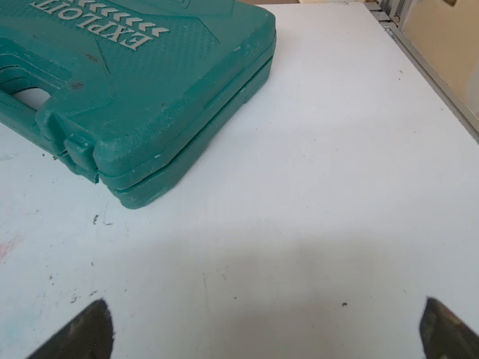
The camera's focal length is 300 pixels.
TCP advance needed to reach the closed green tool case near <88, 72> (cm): 13.3
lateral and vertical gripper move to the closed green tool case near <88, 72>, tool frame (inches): 4.5 left, 1.7 up
